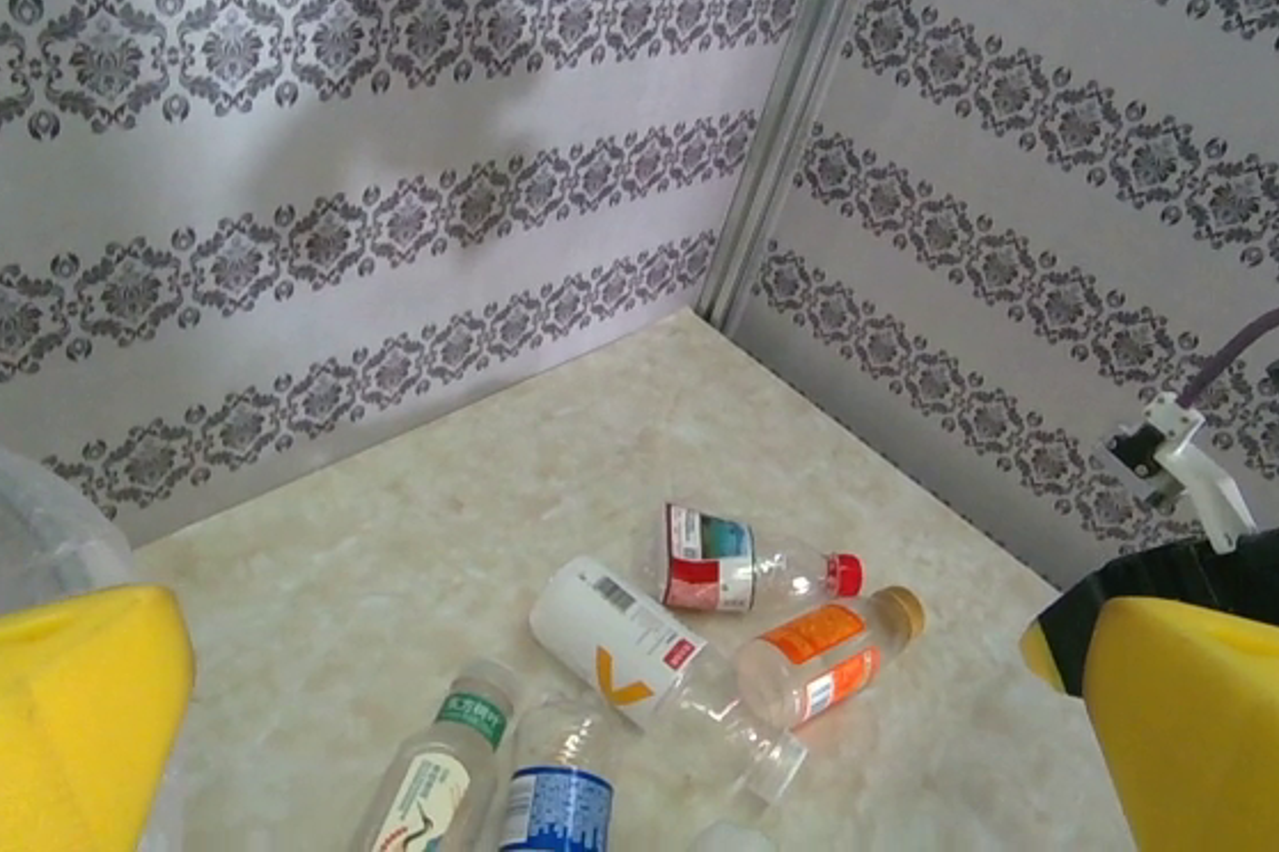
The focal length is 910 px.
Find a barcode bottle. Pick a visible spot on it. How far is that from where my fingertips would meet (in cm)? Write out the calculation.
Where the fingertips would meet: at (638, 638), depth ≈ 9.4 cm
Barcode bottle: at (617, 640), depth ≈ 55.5 cm
Ahead = object depth - fingertip depth = 55.5 - 9.4 = 46.1 cm
Right of the fingertips ≈ -0.9 cm
Down from the fingertips ≈ 17.0 cm
Straight-line distance = sqrt(ahead^2 + right^2 + down^2) = sqrt(46.1^2 + (-0.9)^2 + 17.0^2) = 49.1 cm
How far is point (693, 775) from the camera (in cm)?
56.0
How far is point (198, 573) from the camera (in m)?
0.590
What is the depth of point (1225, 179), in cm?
63.2
